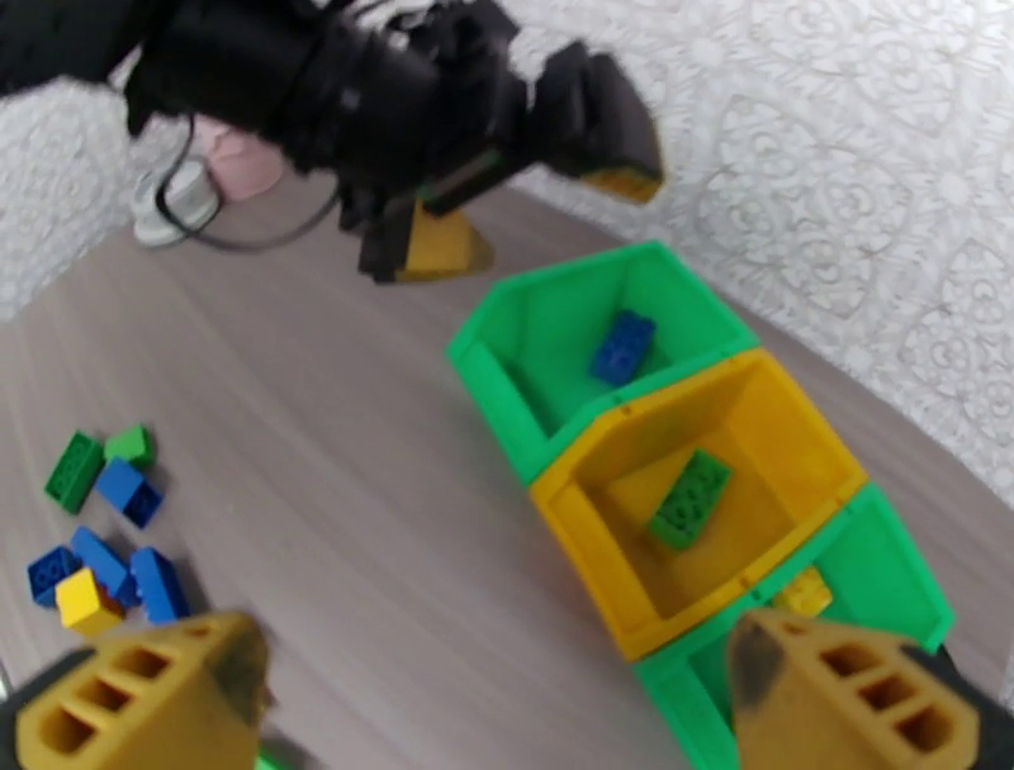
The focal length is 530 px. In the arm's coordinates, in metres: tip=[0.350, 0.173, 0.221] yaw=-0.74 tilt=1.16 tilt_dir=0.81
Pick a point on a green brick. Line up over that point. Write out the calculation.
Green brick: pixel (688, 500)
Going straight down, the gripper lands at: (492, 717)
Error right in the picture ≈ 0.124 m
Error up in the picture ≈ 0.127 m
Picture right, in the arm's axes = (cos(yaw), sin(yaw)) = (cos(-0.74), sin(-0.74)) = (0.738, -0.674)
Picture up, in the arm's axes = (-sin(yaw), cos(yaw)) = (0.674, 0.738)
Move = error right * picture right + error up * picture up = 0.124 * (0.738, -0.674) + 0.127 * (0.674, 0.738) = (0.177, 0.010) m
Target = tip + move = (0.350, 0.173) + (0.177, 0.010) = (0.527, 0.183) m
Length of the move = sqrt(0.177^2 + 0.010^2) = 0.177 m
Lined up before the move (within 0.02 m)? 0.177 >= 0.02, so no
